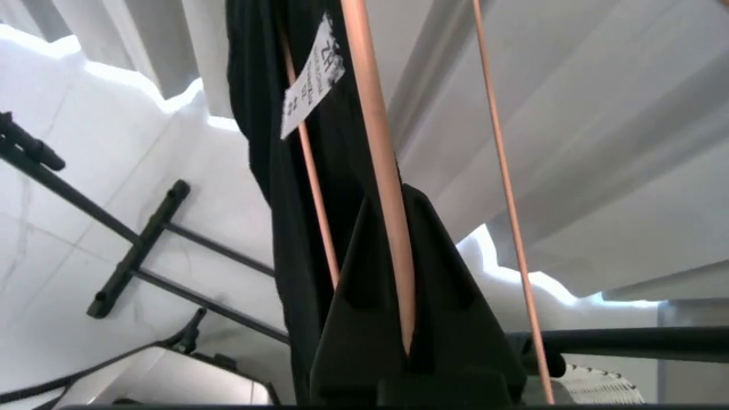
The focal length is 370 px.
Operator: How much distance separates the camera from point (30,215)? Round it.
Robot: 37 in.
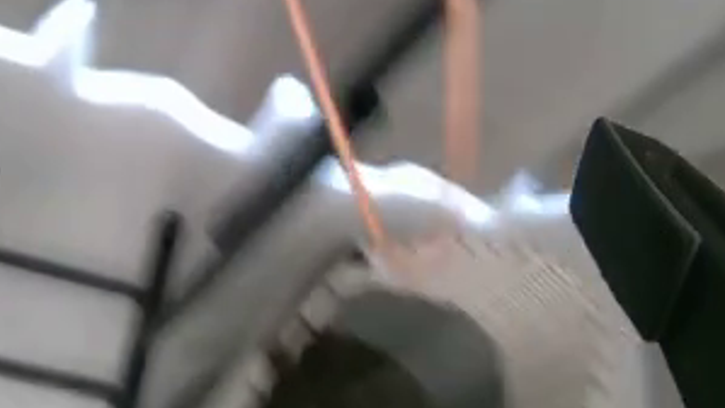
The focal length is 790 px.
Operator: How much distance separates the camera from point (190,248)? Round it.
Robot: 44 in.
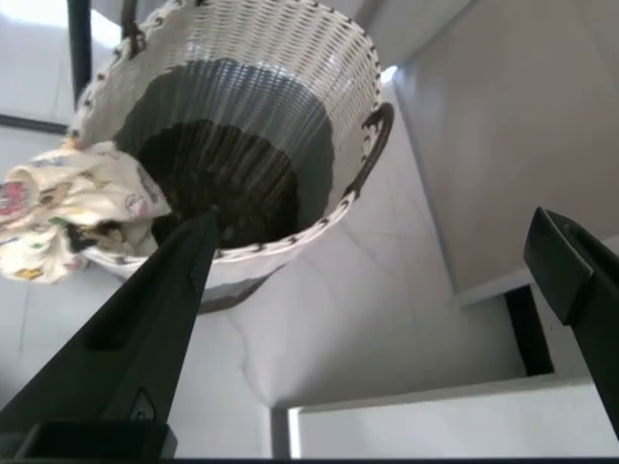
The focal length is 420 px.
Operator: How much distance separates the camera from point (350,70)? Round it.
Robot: 27 in.
